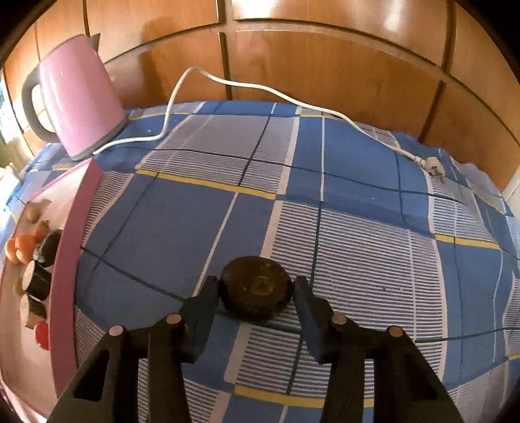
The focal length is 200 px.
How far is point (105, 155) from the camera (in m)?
0.233
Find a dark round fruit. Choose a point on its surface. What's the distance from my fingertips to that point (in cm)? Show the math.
Where the fingertips would meet: pixel (257, 282), depth ≈ 12.9 cm
Dark round fruit: pixel (255, 287), depth ≈ 11.0 cm
Forward = object depth − fingertip depth = 11.0 − 12.9 = -1.9 cm
Right of the fingertips ≈ -0.1 cm
Down from the fingertips ≈ -0.2 cm
Straight-line distance = √(forward² + right² + down²) = √((-1.9)² + (-0.1)² + (-0.2)²) = 1.9 cm
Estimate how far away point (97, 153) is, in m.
0.244
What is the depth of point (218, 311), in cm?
12.1
